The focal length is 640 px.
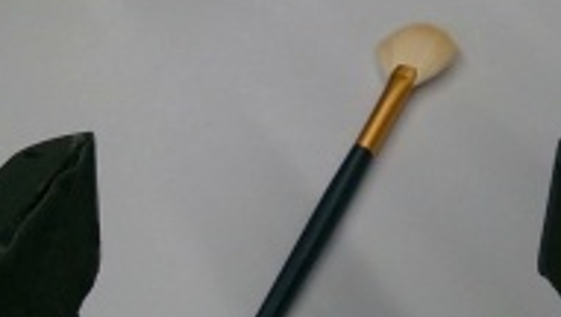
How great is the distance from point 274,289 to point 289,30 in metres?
0.102

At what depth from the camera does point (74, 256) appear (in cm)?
8.7

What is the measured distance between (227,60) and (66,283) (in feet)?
0.534

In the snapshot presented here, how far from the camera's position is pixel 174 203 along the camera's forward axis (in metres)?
0.209

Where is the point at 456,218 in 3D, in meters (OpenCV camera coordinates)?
(0.052, 0.018, 0.191)

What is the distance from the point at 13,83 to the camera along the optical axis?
250 mm

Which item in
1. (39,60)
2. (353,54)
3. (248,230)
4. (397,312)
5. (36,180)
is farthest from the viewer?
(39,60)

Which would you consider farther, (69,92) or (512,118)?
(69,92)

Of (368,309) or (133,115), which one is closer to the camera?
(368,309)

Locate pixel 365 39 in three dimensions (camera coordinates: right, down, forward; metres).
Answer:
(0.031, -0.043, 0.232)

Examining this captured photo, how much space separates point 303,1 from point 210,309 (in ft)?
0.408

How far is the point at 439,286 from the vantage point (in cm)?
18.1

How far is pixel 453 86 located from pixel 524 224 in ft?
0.174

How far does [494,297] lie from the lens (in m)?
0.177

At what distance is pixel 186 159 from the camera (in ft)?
0.713

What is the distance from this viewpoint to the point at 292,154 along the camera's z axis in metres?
0.212

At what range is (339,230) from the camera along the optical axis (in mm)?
195

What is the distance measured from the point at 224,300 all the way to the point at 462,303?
67 millimetres

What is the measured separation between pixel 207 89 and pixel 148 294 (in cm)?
7.8

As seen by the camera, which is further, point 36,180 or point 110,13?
point 110,13

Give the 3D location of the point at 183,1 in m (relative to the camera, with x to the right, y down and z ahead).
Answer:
(-0.040, -0.065, 0.258)

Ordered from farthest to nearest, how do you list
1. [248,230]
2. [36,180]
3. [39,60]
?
[39,60] → [248,230] → [36,180]

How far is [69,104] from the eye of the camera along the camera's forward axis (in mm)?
239
